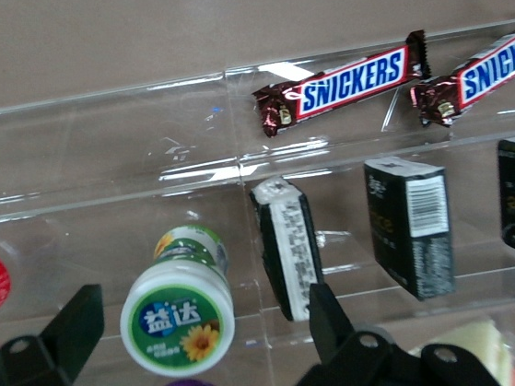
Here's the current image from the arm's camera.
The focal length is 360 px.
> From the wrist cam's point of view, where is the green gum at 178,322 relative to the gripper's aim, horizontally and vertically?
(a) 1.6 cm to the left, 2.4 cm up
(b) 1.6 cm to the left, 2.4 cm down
b
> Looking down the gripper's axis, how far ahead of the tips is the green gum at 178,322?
1.1 cm.
